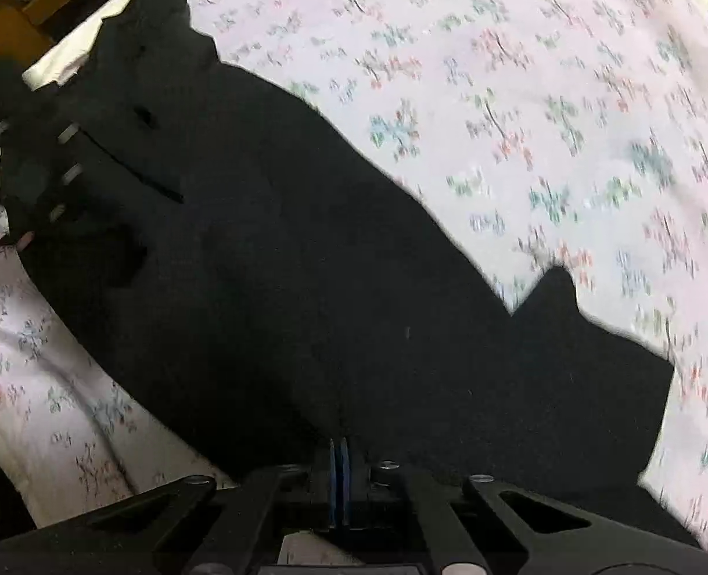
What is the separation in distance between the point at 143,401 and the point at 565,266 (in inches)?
11.05

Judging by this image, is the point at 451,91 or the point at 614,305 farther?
the point at 451,91

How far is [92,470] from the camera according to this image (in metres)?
0.237

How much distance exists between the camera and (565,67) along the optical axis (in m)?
0.306

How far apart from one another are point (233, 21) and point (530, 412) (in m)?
0.466

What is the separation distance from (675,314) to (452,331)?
15.5 cm

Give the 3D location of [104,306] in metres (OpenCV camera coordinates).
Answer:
(-0.174, 0.009, 0.267)

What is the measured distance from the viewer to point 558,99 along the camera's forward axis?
29.6cm

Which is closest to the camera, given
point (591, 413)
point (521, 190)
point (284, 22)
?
point (591, 413)

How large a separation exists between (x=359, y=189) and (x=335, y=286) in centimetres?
6.9

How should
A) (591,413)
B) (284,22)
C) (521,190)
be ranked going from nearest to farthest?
1. (591,413)
2. (521,190)
3. (284,22)

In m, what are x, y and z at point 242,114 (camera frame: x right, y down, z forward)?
(-0.083, -0.134, 0.304)

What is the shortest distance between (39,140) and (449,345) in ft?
0.879

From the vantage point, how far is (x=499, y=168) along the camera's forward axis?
278 millimetres

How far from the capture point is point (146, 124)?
0.311m

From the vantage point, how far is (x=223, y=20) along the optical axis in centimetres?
40.4

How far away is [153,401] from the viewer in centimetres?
24.7

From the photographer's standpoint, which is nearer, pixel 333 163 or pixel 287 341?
pixel 287 341

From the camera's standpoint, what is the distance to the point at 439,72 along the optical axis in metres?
0.318

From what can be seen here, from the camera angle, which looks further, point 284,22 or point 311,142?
point 284,22

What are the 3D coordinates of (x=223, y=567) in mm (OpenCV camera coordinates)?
(-19, 40, 51)

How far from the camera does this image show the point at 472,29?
0.334 meters
